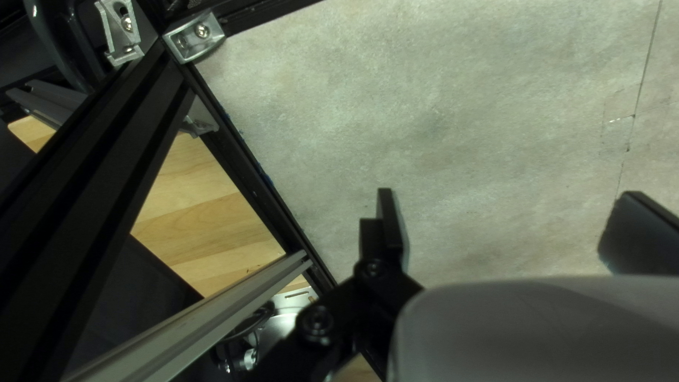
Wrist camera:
Query: Tell me how far into the scene the point at [545, 91] sits, measured from the camera. Answer in a sentence.
Result: The distance between the lens and the point at [545, 91] is 11.5 inches.
Query: Please tell me the depth of the point at [24, 107] as seen from the camera. Tell me briefly.
Result: The depth at the point at [24, 107] is 10.5 inches.
Query: distance camera the point at [176, 368]
Answer in a sentence.
Result: In camera coordinates, the point at [176, 368] has a depth of 6.7 inches.
